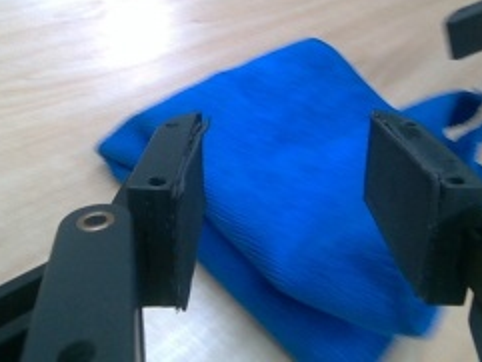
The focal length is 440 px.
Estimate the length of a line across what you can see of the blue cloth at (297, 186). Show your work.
Real size ≈ 14.6 cm
Edges: (197, 84), (430, 322)
Size in pixels = sqrt((430 - 197)^2 + (322 - 84)^2) = 333 px
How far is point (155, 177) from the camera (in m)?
0.075
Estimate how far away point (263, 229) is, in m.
0.164
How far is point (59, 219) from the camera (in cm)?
18.3
